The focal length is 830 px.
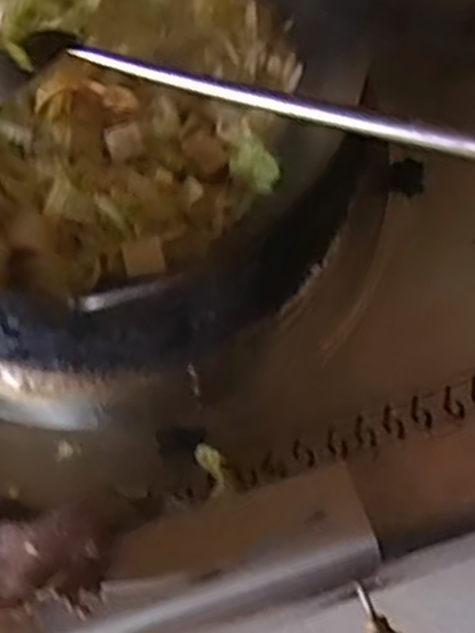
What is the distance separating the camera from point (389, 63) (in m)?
0.79

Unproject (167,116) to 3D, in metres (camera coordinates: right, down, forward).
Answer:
(-0.055, -0.153, 0.668)

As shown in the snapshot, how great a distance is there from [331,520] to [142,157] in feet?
1.04

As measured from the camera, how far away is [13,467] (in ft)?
2.21

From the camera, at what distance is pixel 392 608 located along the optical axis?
1278mm

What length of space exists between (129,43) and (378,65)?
0.783 feet

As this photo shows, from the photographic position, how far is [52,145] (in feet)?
2.11

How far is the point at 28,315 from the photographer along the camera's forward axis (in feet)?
2.02

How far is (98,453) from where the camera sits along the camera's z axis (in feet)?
2.19

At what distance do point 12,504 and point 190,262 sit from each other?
0.23 metres

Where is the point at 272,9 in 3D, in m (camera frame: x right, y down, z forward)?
(0.028, -0.248, 0.719)

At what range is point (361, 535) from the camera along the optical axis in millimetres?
593

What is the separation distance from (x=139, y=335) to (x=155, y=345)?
1.6 centimetres

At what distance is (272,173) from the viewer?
64.1 cm

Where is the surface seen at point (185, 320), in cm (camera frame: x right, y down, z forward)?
(-4.0, 0.4, 62.8)

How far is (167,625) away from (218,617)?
0.04 metres

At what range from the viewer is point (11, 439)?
67.5 centimetres

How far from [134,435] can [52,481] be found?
79 mm
